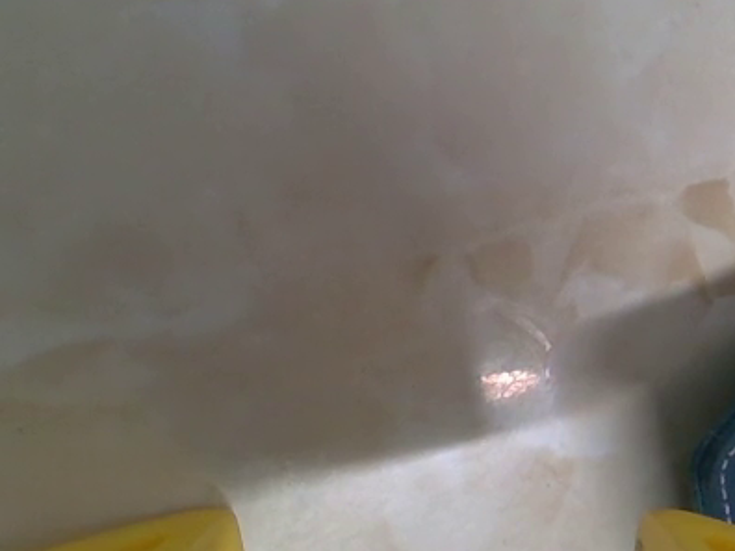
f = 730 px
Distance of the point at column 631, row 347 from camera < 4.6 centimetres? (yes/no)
no
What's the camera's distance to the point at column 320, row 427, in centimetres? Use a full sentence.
From the lens, the point at column 320, row 427 is about 9.4 centimetres away.
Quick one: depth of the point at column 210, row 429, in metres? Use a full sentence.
Along the camera's viewing axis, the point at column 210, row 429 is 0.089 metres out.
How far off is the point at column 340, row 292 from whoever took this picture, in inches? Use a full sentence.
From the lens, the point at column 340, row 292 is about 3.5 inches away.
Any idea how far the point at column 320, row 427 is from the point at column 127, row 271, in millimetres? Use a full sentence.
The distance separating the point at column 320, row 427 and the point at column 127, row 271 is roughly 31 millimetres.
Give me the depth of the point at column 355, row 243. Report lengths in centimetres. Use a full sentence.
The range from the camera to the point at column 355, row 243 is 8.8 centimetres.
